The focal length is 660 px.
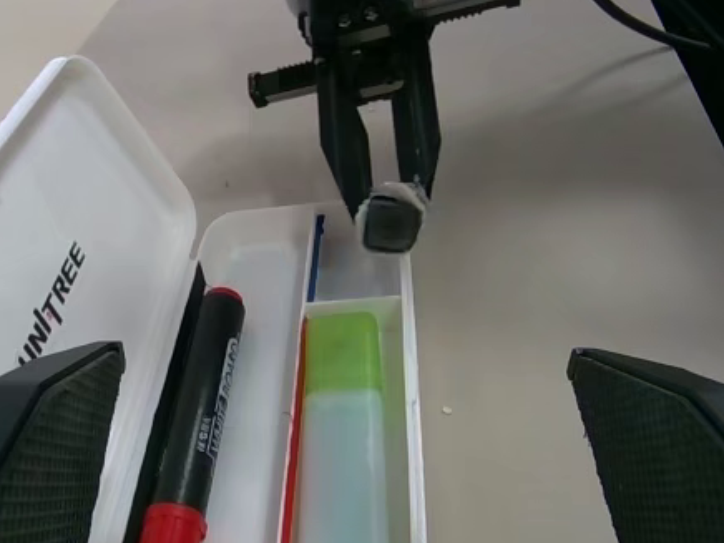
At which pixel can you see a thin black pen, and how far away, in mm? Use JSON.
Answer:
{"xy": [160, 419], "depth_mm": 217}

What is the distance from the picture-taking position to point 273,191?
314mm

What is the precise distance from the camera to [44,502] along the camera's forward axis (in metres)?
0.068

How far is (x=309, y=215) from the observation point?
29.5 centimetres

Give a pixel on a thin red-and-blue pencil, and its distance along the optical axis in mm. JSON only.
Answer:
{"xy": [289, 485], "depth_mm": 201}

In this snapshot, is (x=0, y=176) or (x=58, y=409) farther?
(x=0, y=176)

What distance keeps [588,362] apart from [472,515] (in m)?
0.107

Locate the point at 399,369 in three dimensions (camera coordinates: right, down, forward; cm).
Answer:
(1.3, 3.4, 22.9)

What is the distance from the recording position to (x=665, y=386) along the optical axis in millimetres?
81

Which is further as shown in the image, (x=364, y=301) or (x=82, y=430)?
(x=364, y=301)

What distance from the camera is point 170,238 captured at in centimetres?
27.0

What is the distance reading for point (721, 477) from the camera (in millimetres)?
69

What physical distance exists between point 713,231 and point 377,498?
17.4 centimetres

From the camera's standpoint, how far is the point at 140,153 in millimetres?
262

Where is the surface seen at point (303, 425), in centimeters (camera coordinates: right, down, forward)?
(-2.0, 5.1, 21.4)

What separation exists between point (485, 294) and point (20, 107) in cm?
17.2

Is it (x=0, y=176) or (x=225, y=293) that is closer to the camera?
(x=0, y=176)

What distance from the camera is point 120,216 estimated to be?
0.242m

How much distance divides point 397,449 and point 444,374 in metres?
0.033
